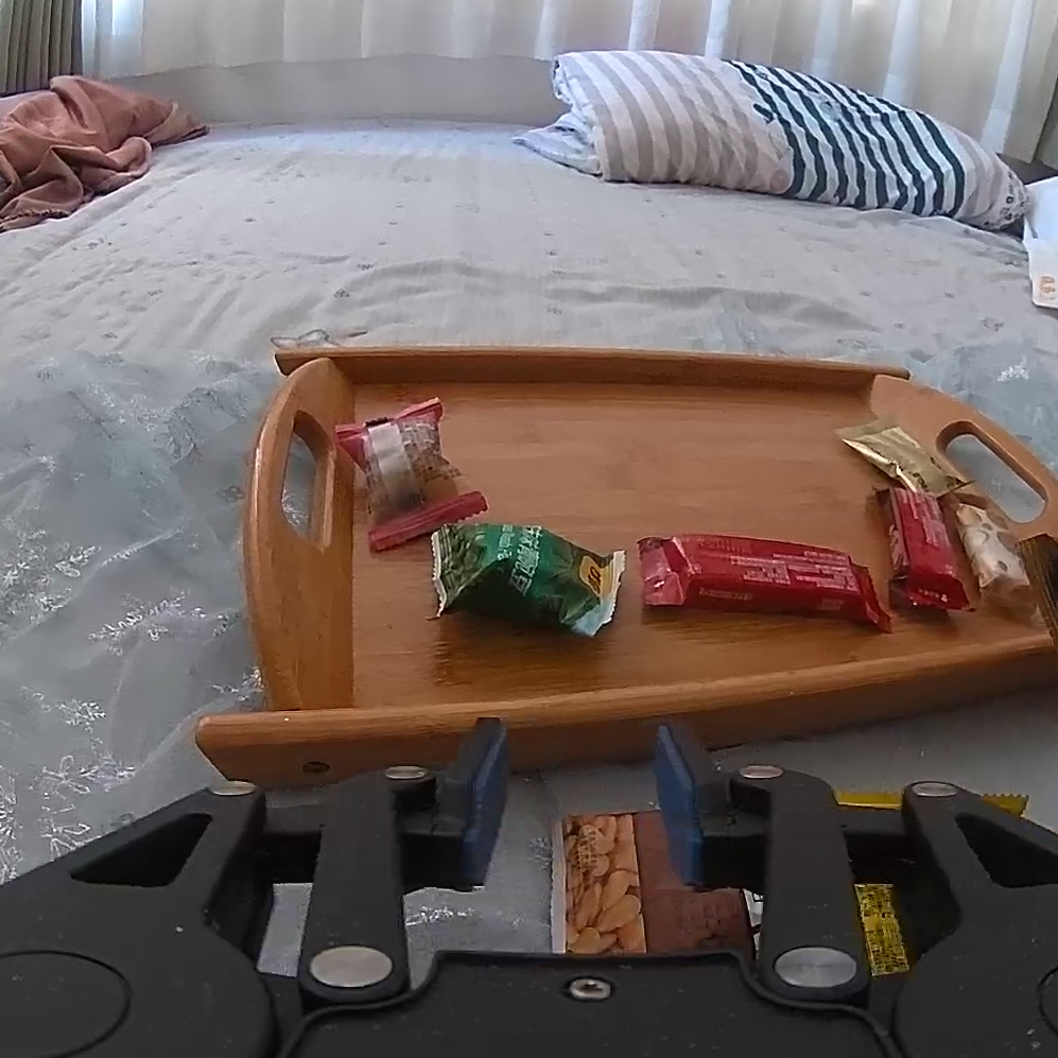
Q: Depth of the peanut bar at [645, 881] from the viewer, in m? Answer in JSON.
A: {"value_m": 0.182}
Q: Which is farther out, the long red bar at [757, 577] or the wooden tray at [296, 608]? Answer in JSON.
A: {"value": "long red bar"}
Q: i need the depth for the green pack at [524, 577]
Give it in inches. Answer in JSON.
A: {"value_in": 9.7}
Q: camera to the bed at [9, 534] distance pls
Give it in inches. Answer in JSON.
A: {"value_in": 10.2}
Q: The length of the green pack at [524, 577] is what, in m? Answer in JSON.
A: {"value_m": 0.064}
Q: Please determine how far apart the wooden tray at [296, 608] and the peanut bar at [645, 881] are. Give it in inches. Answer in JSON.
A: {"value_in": 5.1}
